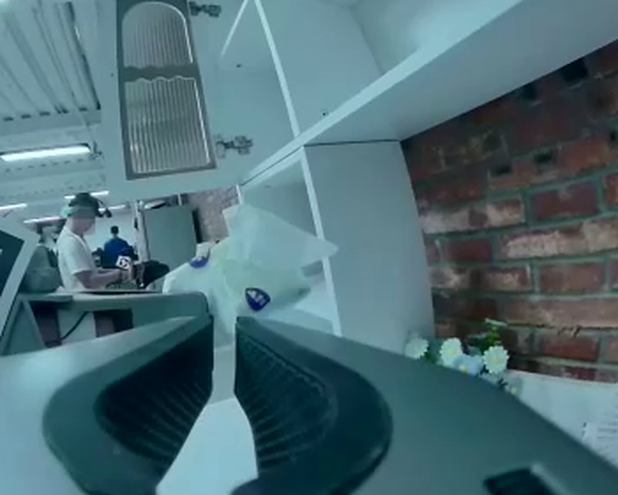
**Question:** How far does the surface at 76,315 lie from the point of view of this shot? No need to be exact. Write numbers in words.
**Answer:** Eleven centimetres.

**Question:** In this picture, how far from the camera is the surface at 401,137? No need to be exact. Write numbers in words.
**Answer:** Forty-seven centimetres.

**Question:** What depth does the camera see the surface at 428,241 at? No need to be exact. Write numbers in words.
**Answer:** Sixty centimetres.

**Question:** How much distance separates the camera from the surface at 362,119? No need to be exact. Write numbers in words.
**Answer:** Thirty-two centimetres.

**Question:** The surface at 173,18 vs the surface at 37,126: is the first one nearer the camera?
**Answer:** Yes.

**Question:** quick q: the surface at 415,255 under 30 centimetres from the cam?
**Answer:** No.

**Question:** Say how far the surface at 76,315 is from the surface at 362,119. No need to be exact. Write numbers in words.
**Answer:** Thirty-five centimetres.

